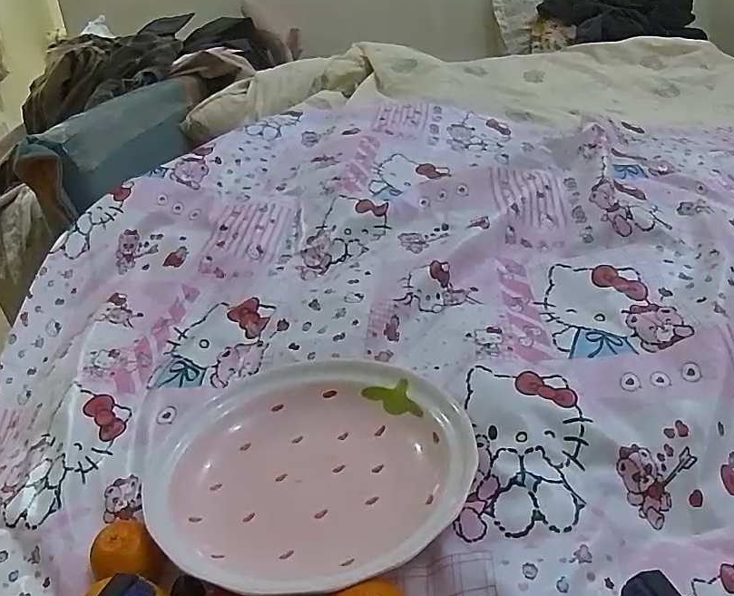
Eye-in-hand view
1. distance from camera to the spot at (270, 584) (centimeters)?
23.3 cm.
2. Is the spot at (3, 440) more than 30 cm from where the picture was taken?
Yes.
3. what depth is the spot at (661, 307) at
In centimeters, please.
40.2 cm.
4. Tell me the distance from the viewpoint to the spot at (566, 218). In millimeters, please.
554 mm.
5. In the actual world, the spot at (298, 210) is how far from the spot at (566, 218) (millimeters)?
304 mm.
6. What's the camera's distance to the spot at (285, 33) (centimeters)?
138.1 cm.
